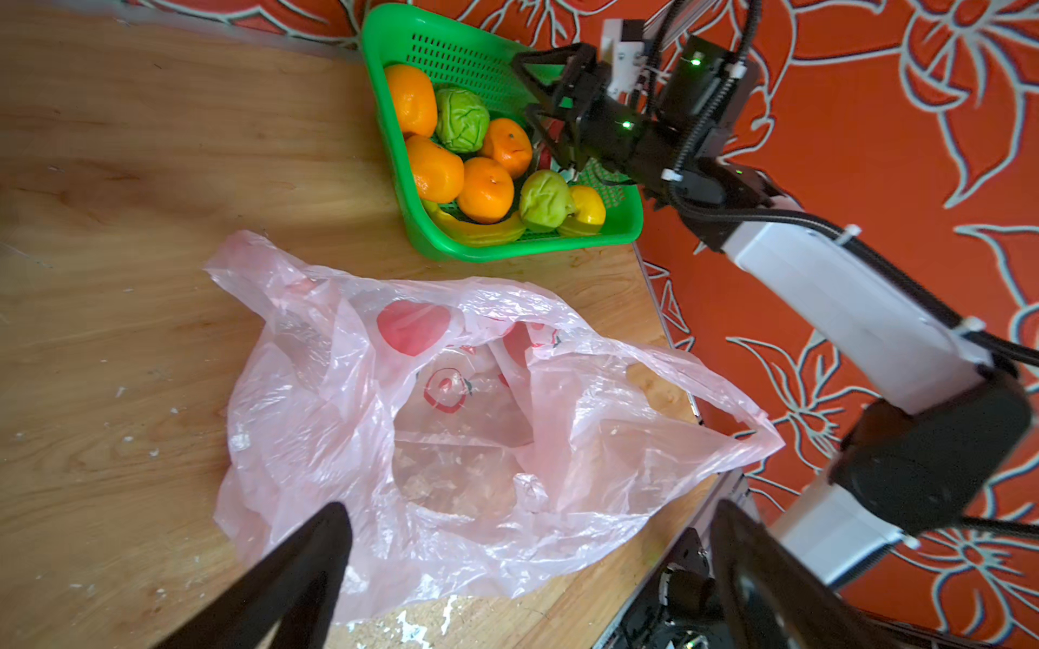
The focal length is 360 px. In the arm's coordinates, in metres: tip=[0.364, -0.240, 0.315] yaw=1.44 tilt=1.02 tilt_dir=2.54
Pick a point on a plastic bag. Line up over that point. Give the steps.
Plastic bag: pixel (445, 406)
Where the gripper would land: (367, 496)
Gap right in the picture ≈ 0.098 m
Gap up in the picture ≈ 0.072 m
Picture right, in the arm's axes = (cos(yaw), sin(yaw)) = (cos(1.44), sin(1.44)) = (0.130, 0.991)
Picture up, in the arm's axes = (-sin(yaw), cos(yaw)) = (-0.991, 0.130)
Move = gap right · picture right + gap up · picture up = 0.098 · (0.130, 0.991) + 0.072 · (-0.991, 0.130) = (-0.059, 0.106) m
New position = tip + move = (0.364, -0.240) + (-0.059, 0.106) = (0.305, -0.134) m
Length of the move = √((-0.059)² + 0.106²) = 0.121 m
Lined up to begin with (within 0.02 m)? 0.121 ≥ 0.02, so no
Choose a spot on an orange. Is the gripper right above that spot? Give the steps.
Orange: pixel (409, 84)
Where the gripper would land: (367, 496)
Gap right in the picture ≈ 0.001 m
Gap up in the picture ≈ 0.384 m
Picture right, in the arm's axes = (cos(yaw), sin(yaw)) = (cos(1.44), sin(1.44)) = (0.130, 0.991)
Picture up, in the arm's axes = (-sin(yaw), cos(yaw)) = (-0.991, 0.130)
Move = gap right · picture right + gap up · picture up = 0.001 · (0.130, 0.991) + 0.384 · (-0.991, 0.130) = (-0.380, 0.051) m
New position = tip + move = (0.364, -0.240) + (-0.380, 0.051) = (-0.016, -0.189) m
Length of the move = √((-0.380)² + 0.051²) = 0.383 m
Lined up (within 0.02 m)? 0.383 ≥ 0.02, so no
